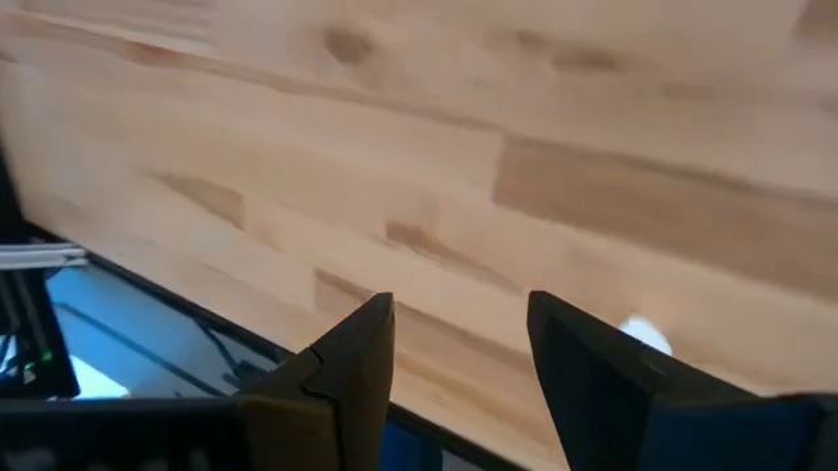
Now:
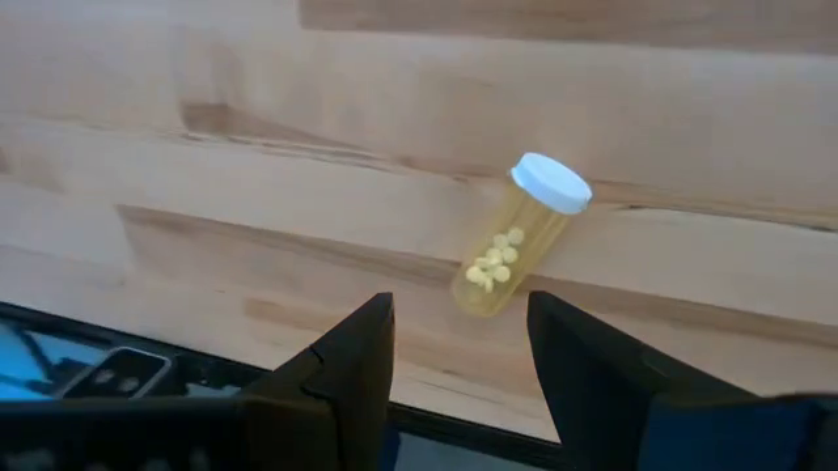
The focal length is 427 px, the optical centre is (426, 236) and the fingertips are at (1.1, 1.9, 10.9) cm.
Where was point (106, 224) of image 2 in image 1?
[301, 277]
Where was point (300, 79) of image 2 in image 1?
[478, 229]
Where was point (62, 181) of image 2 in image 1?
[280, 244]
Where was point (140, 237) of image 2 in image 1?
[325, 292]
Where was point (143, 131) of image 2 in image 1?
[352, 230]
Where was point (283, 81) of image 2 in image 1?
[467, 228]
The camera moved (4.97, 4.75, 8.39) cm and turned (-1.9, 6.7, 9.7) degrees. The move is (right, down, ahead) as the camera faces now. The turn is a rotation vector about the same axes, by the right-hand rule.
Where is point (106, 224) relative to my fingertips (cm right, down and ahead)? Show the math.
Same point in image 1: (301, 277)
Lens distortion: small
With the camera's turn undone = (301, 277) rotated by (1.9, -6.7, -9.7) degrees = (253, 290)
Shift in x = 253 - 106 = 147 px
Pixels from centre = 253 - 426 = -173 px
Depth = (focal length * move right - pixels from centre * move ahead) / shift = (427 * 4.97 - (-173) * 8.39) / 147 = (2122.19 - (-1451.47)) / 147 = 3573.66 / 147 = 24.3 cm
Right of the camera ≈ -18.5 cm
Down from the camera ≈ -0.7 cm
Offset = (right, down, depth) - fingertips = (-18.5, -0.7, 24.3) - (1.1, 1.9, 10.9) = (-19.6, -2.6, 13.4) cm
Would the fingertips close on that exact spot? no
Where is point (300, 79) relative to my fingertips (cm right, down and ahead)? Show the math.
Same point in image 1: (478, 229)
Lens distortion: small
With the camera's turn undone = (478, 229) rotated by (1.9, -6.7, -9.7) degrees = (425, 211)
Shift in y = 211 - 79 = 132 px
Pixels from centre = 211 - 236 = -25 px
Depth = (focal length * move down - pixels from centre * move ahead) / shift = (427 * 4.75 - (-25) * 8.39) / 132 = (2028.25 - (-209.75)) / 132 = 2238 / 132 = 17.0 cm
Right of the camera = (x - centre x) * depth / focal length = (300 - 426) * 17.0 / 427 = -5.0 cm
Down from the camera = (y - centre y) * depth / focal length = (79 - 236) * 17.0 / 427 = -6.3 cm
Offset = (right, down, depth) - fingertips = (-5.0, -6.3, 17.0) - (1.1, 1.9, 10.9) = (-6.1, -8.2, 6.1) cm
Would the fingertips close on that exact spot? no
